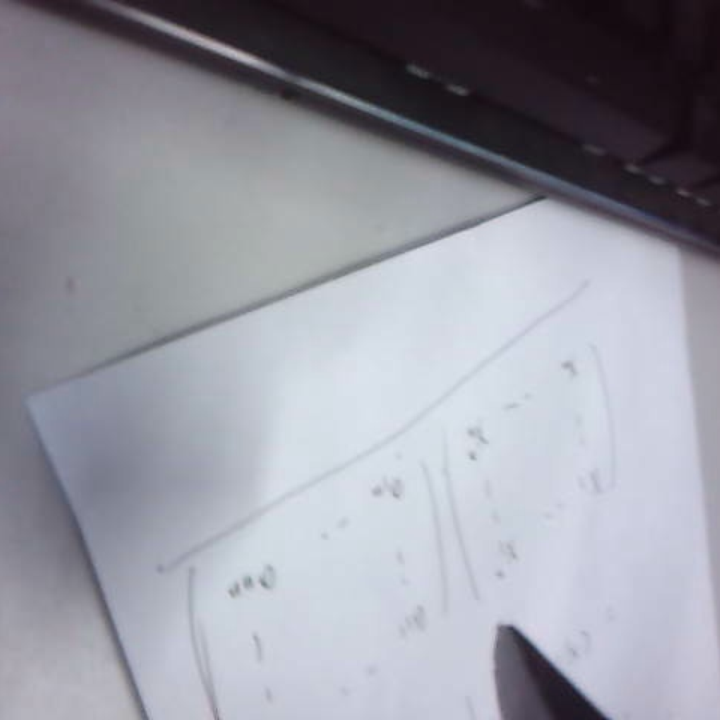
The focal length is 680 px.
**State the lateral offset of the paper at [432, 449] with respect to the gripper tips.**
To line the gripper up with the paper at [432, 449], it needs to move 0.041 meters to the right.

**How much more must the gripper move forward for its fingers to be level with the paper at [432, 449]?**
To be level with the paper at [432, 449], the gripper must still advance 0.071 meters.

